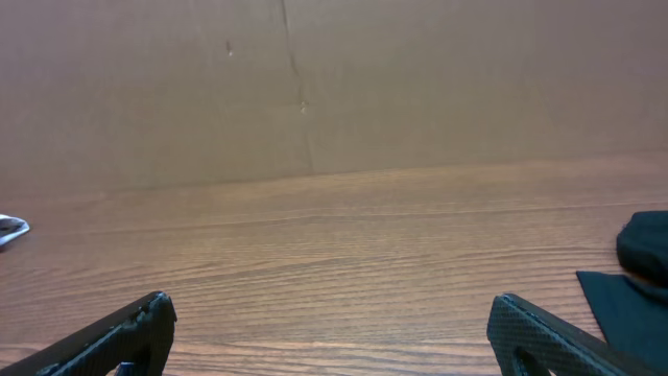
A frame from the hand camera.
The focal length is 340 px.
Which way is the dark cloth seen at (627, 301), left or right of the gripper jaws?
right
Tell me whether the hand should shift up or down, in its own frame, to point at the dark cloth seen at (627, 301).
down
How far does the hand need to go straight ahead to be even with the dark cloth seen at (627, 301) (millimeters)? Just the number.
160
